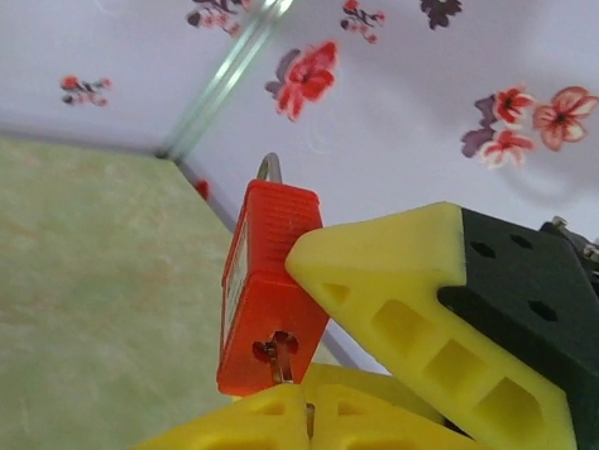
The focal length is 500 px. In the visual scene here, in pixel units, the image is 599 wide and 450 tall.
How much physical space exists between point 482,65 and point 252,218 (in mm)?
532

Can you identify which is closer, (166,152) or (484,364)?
(484,364)

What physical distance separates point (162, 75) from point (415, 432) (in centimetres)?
66.1

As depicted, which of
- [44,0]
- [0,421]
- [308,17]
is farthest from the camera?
[308,17]

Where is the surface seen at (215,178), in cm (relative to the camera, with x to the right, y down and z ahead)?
(-12.7, -7.0, 75.4)

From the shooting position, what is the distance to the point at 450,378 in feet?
0.300

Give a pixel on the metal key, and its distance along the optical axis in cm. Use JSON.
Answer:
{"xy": [278, 362], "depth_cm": 11.6}

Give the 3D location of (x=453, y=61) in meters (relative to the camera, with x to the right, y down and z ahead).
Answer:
(0.183, -0.195, 0.586)

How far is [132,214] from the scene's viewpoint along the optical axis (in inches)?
22.24

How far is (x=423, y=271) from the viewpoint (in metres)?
0.090

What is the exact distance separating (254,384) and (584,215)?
51.4 cm

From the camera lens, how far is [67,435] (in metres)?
0.323

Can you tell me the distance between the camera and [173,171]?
0.714 m

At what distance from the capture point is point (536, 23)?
544 mm

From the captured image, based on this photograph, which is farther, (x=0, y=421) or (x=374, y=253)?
(x=0, y=421)

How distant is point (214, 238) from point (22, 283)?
0.277 m

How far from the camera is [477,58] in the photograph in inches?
22.61

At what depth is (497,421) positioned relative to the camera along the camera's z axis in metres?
0.087
